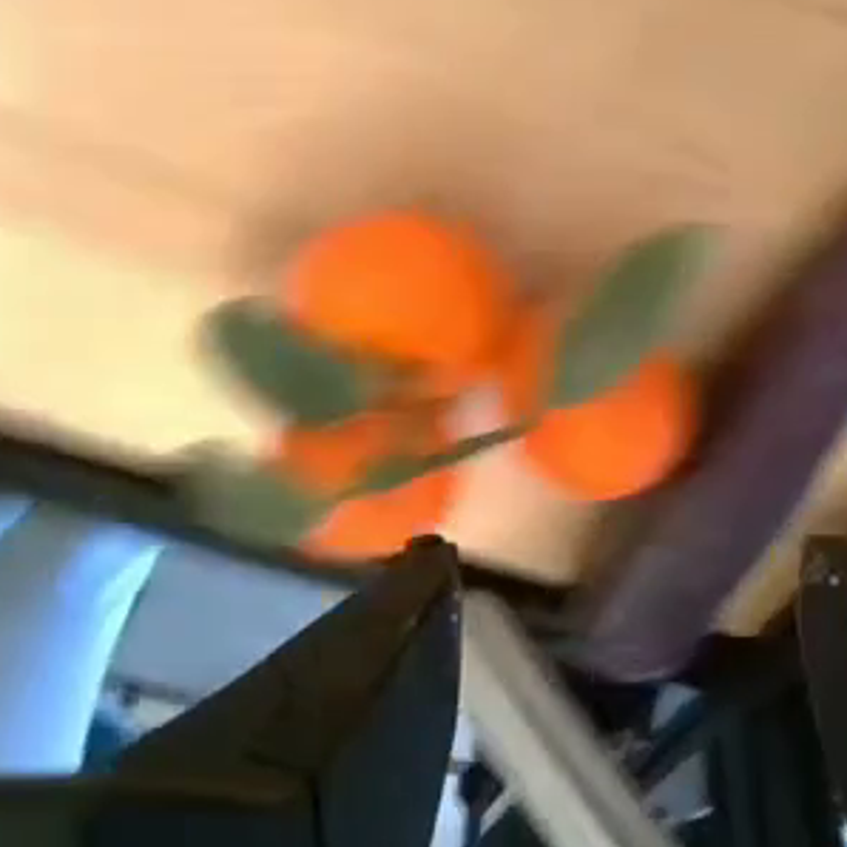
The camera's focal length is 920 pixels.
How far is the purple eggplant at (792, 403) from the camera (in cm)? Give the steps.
True size ≈ 2.9 cm
Edges: (730, 362), (841, 436)
Size in the image = √((841 − 730)² + (436 − 362)²) = 133 px
Distance from the camera = focal length × true size / size in the image = 920 × 2.9 / 133 = 20.1 cm
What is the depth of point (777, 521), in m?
0.206
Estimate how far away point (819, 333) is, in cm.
18.4
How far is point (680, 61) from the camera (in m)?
0.169
